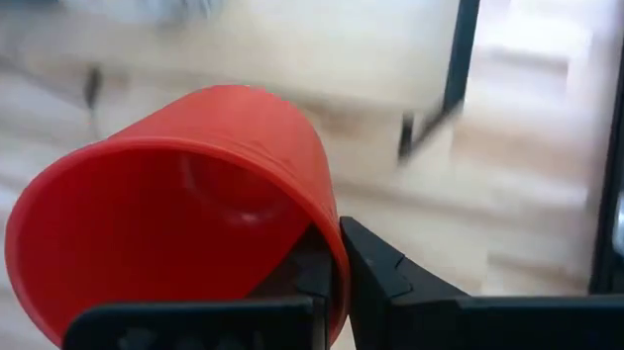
**how far away is the spot at pixel (x=598, y=289) from the camera in this shot**
Estimated at 30.2 centimeters.

**Can you measure the spot at pixel (x=598, y=289) to the spot at pixel (x=159, y=42)?**
roughly 56.6 centimeters

**Find the distance between the spot at pixel (x=139, y=75) and the camera.**
42.1 centimeters from the camera.

